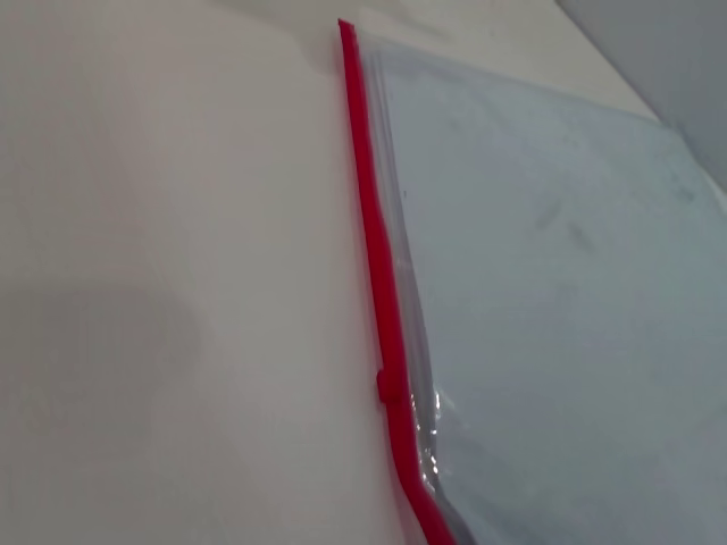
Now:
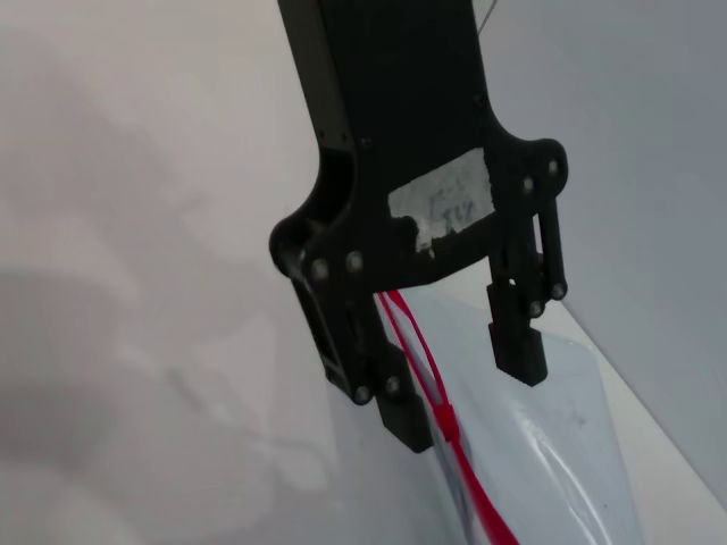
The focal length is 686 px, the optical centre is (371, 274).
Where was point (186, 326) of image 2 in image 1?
[239, 67]
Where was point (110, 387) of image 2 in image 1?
[161, 115]
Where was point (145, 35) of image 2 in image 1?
out of view
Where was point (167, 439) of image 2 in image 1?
[229, 172]
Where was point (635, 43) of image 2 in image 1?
out of view
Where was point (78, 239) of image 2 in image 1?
out of view
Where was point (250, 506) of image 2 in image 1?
[325, 244]
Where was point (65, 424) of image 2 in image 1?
[114, 143]
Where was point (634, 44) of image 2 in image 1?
out of view
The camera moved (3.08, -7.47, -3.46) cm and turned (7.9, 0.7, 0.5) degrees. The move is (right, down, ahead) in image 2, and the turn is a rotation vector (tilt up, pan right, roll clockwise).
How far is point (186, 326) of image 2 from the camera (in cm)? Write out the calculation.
Same point in image 1: (239, 67)
Lens distortion: small
Without the rotation = (239, 67) rotated by (-7.9, -0.7, -0.5) degrees = (233, 167)
Parallax in y = 167 - 326 = -159 px
Pixels from centre = 167 - 274 = -107 px
Depth = (focal length * move down - pixels from centre * move ahead) / parallax = (686 * (-7.47) - (-107) * (-3.46)) / (-159) = (-5124.42 - 370.22) / (-159) = -5494.64 / (-159) = 34.6 cm
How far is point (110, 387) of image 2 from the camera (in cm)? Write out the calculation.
Same point in image 1: (161, 115)
Lens distortion: small
Without the rotation = (161, 115) rotated by (-7.9, -0.7, -0.5) degrees = (156, 214)
Parallax in y = 214 - 387 = -173 px
Pixels from centre = 214 - 274 = -60 px
Depth = (focal length * move down - pixels from centre * move ahead) / parallax = (686 * (-7.47) - (-60) * (-3.46)) / (-173) = (-5124.42 - 207.6) / (-173) = -5332.02 / (-173) = 30.8 cm
